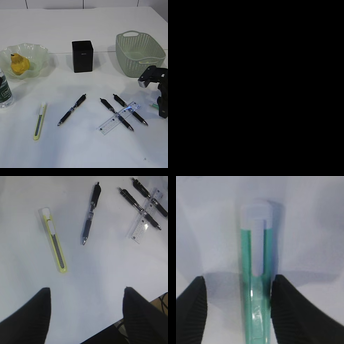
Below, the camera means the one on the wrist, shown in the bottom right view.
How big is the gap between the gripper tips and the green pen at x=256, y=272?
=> 1.7 cm
